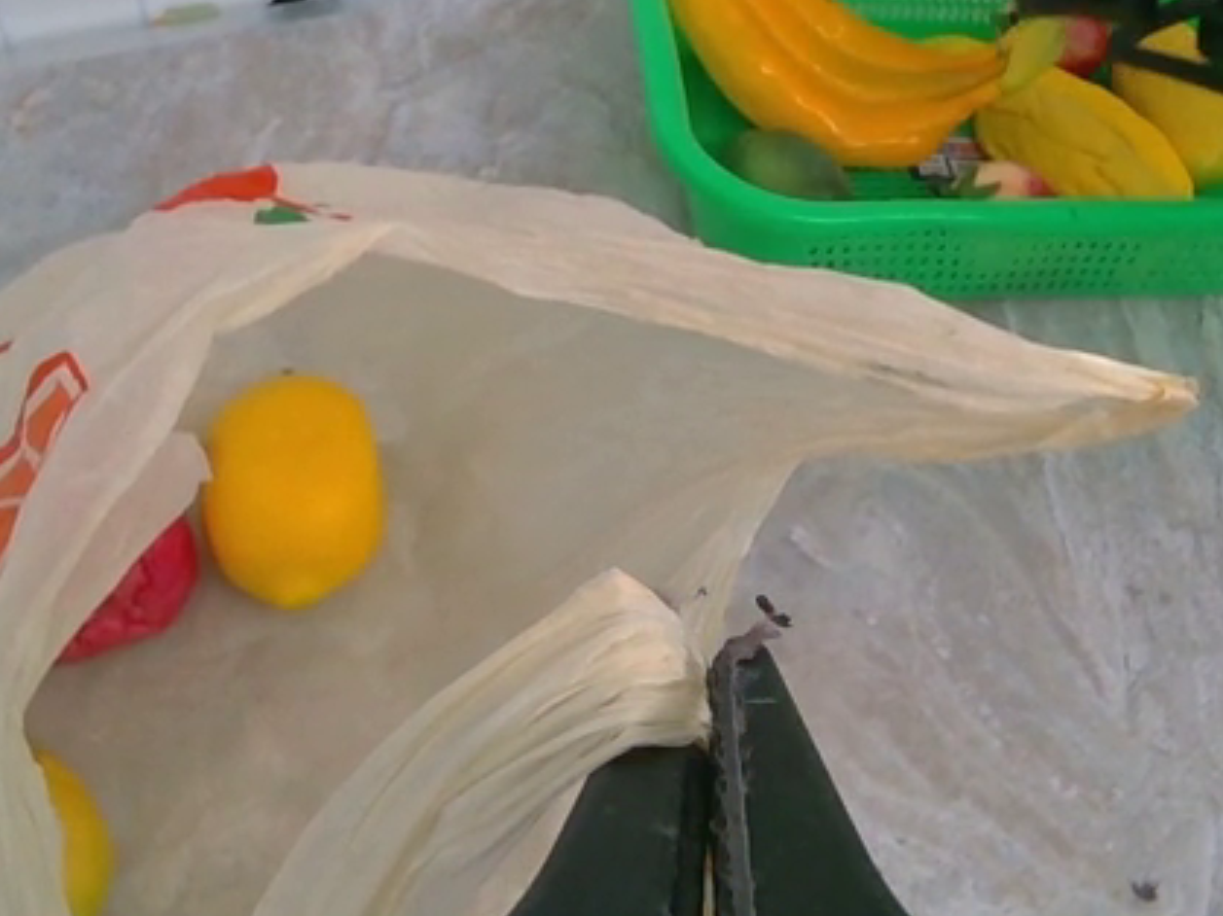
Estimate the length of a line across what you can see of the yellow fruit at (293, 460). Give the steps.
Actual size ≈ 8.1 cm
Endpoints: (293, 377), (293, 608)
Apparent size = 608 - 377 = 231 px
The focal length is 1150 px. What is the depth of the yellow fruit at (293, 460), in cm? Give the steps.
Depth = focal length × actual size / apparent size = 1150 × 8.1 / 231 = 40.3 cm
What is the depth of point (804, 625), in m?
0.438
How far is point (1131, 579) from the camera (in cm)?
47.2
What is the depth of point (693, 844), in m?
0.067
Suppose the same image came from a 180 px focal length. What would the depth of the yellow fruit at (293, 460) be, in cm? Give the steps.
Depth = focal length × actual size / apparent size = 180 × 8.1 / 231 = 6.3 cm
